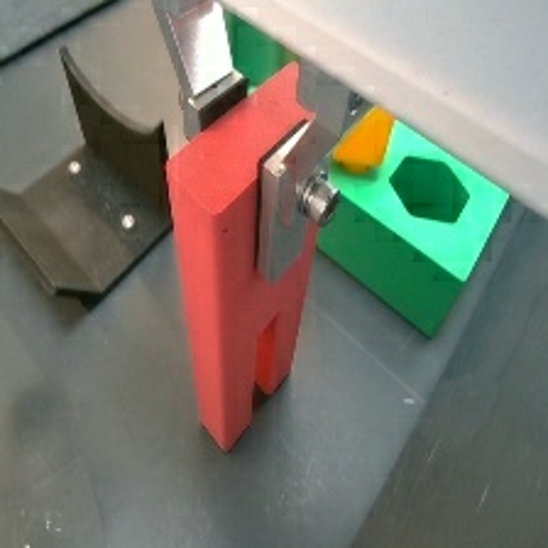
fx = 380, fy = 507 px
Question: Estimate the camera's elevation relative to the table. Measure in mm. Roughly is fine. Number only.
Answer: 231

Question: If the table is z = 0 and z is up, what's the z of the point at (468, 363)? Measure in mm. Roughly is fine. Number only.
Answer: 19

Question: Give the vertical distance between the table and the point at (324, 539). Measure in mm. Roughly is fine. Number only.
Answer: 0

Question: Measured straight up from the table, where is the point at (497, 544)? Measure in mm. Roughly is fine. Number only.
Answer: 55

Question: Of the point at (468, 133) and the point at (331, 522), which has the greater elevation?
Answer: point at (468, 133)

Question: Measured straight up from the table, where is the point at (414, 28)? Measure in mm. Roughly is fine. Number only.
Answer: 199

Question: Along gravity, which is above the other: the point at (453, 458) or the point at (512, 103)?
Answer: point at (512, 103)

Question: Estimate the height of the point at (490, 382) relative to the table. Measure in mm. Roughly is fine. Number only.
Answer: 32

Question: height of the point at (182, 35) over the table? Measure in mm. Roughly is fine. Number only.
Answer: 169

